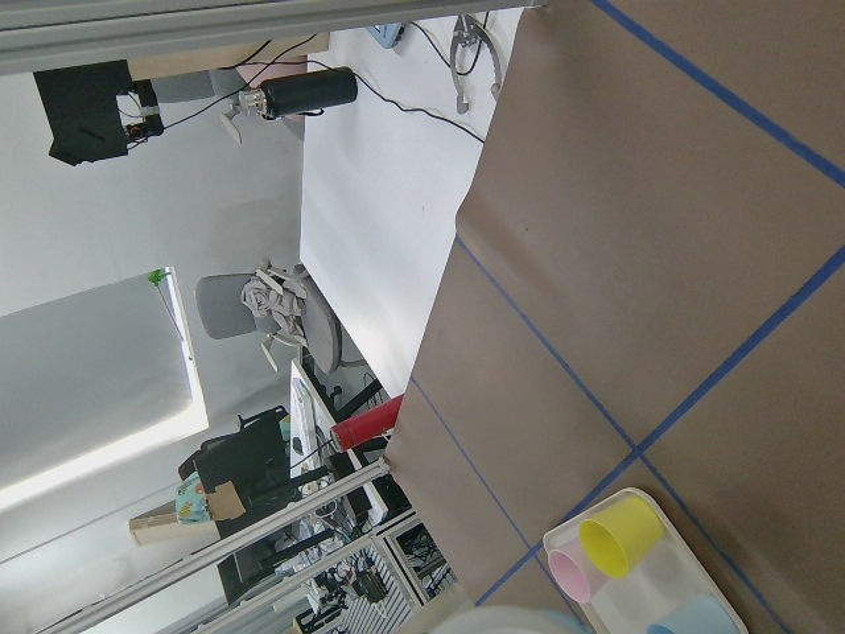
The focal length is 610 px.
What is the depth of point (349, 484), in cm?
144.7
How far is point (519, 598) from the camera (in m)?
1.164
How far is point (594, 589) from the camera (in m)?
0.785
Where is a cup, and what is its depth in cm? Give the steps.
Location: (626, 528)
Endpoints: (591, 561), (648, 504)
Size in the image = √((648 - 591)² + (561 - 504)²) = 81 px
True size ≈ 9.9 cm
Distance from the camera = focal length · true size / size in the image = 610 · 9.9 / 81 = 74.6 cm
